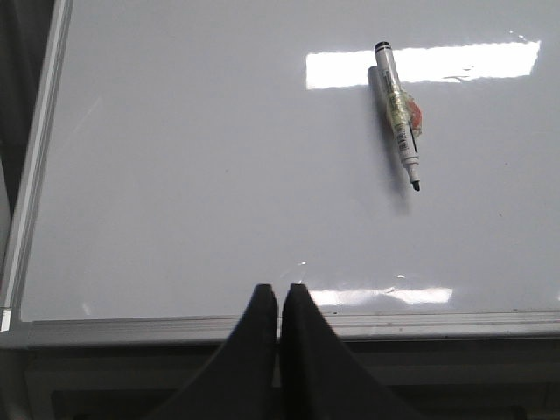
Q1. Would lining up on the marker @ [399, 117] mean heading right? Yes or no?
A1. yes

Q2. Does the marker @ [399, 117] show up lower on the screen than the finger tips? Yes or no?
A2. no

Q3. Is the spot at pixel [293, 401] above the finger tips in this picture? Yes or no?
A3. no

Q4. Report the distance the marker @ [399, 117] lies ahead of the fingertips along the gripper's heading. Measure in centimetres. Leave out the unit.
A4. 25.5

